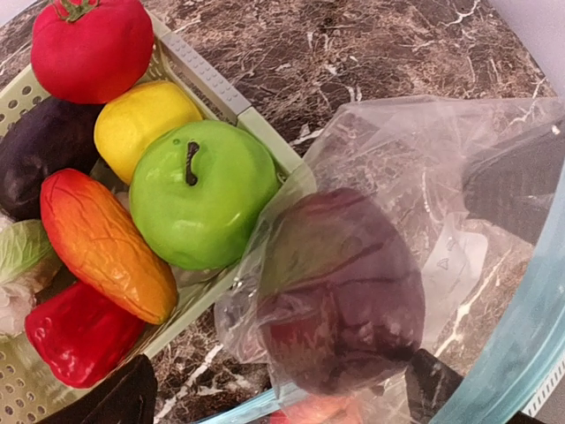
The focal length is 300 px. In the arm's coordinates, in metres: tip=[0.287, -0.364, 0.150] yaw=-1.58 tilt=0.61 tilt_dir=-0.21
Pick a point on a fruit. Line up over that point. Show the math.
Fruit: at (195, 211)
Spot straight below the gripper: (280, 370)
Gap right in the image: about -0.033 m
Gap up in the image: about 0.061 m
Image right, in the arm's axes = (cos(yaw), sin(yaw)) = (cos(-1.58), sin(-1.58)) = (-0.009, -1.000)
Image up, in the arm's axes = (-sin(yaw), cos(yaw)) = (1.000, -0.009)
Move = gap right * image right + gap up * image up = -0.033 * (-0.009, -1.000) + 0.061 * (1.000, -0.009) = (0.061, 0.032) m
Goal = tip + move = (0.287, -0.364) + (0.061, 0.032) = (0.348, -0.332) m
Length of the move = sqrt(0.061^2 + 0.032^2) = 0.069 m
Already lined up (within 0.02 m)? 0.069 >= 0.02, so no
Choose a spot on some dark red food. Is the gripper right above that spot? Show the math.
Dark red food: at (342, 309)
Spot straight below the gripper: (280, 370)
Gap right in the image: about 0.014 m
Gap up in the image: about 0.024 m
Image right, in the arm's axes = (cos(yaw), sin(yaw)) = (cos(-1.58), sin(-1.58)) = (-0.009, -1.000)
Image up, in the arm's axes = (-sin(yaw), cos(yaw)) = (1.000, -0.009)
Move = gap right * image right + gap up * image up = 0.014 * (-0.009, -1.000) + 0.024 * (1.000, -0.009) = (0.024, -0.014) m
Goal = tip + move = (0.287, -0.364) + (0.024, -0.014) = (0.311, -0.378) m
Length of the move = sqrt(0.024^2 + (-0.014)^2) = 0.028 m
Lined up (within 0.02 m)? 0.028 >= 0.02, so no
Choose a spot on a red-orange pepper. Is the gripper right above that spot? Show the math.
Red-orange pepper: at (79, 331)
Spot straight below the gripper: (280, 370)
Gap right in the image: about -0.114 m
Gap up in the image: about -0.006 m, ignoring height (the point only appears above the landing spot because of the viewpoint)
Image right, in the arm's axes = (cos(yaw), sin(yaw)) = (cos(-1.58), sin(-1.58)) = (-0.009, -1.000)
Image up, in the arm's axes = (-sin(yaw), cos(yaw)) = (1.000, -0.009)
Move = gap right * image right + gap up * image up = -0.114 * (-0.009, -1.000) + (-0.006) * (1.000, -0.009) = (-0.005, 0.114) m
Goal = tip + move = (0.287, -0.364) + (-0.005, 0.114) = (0.282, -0.250) m
Length of the move = sqrt((-0.005)^2 + 0.114^2) = 0.114 m
Lined up (within 0.02 m)? 0.114 >= 0.02, so no
